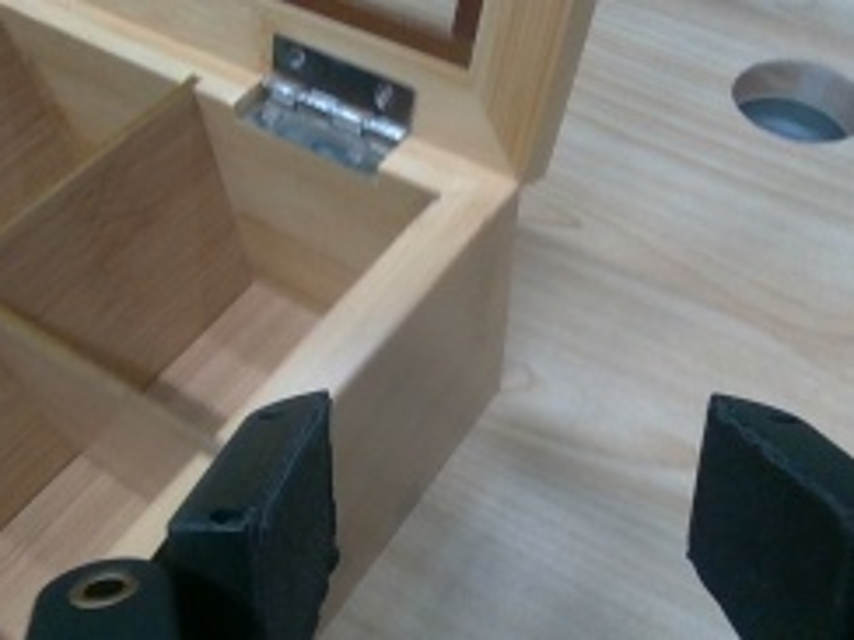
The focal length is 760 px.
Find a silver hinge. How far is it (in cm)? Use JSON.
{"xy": [330, 106], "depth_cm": 16.5}
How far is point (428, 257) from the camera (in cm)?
14.2
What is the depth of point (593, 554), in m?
0.19
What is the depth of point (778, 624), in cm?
8.2
